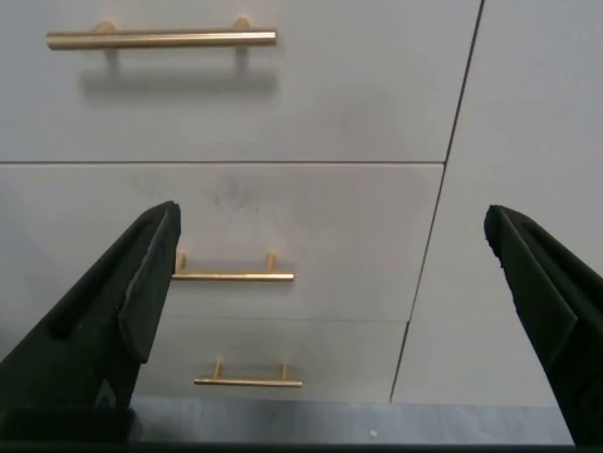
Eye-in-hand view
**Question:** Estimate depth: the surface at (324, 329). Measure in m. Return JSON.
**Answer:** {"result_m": 0.520}

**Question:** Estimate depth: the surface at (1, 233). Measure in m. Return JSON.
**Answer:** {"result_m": 0.396}

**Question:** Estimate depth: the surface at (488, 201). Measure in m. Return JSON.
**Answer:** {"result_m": 0.357}

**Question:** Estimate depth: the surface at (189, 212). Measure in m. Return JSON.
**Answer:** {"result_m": 0.369}

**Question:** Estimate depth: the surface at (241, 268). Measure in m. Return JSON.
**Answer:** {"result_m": 0.429}

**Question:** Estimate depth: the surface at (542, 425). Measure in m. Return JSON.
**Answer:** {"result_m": 0.684}

